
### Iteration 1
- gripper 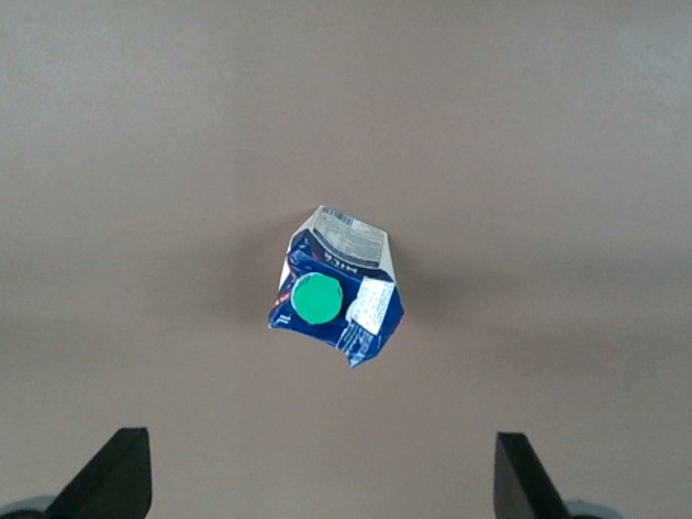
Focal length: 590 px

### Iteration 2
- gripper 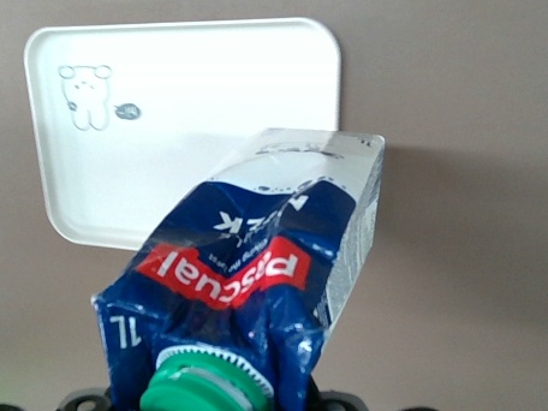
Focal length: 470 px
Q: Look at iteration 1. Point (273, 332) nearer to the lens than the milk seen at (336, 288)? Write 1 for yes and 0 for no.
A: 0
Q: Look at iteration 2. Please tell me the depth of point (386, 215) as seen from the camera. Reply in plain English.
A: Measured from the camera, point (386, 215) is 0.408 m away.
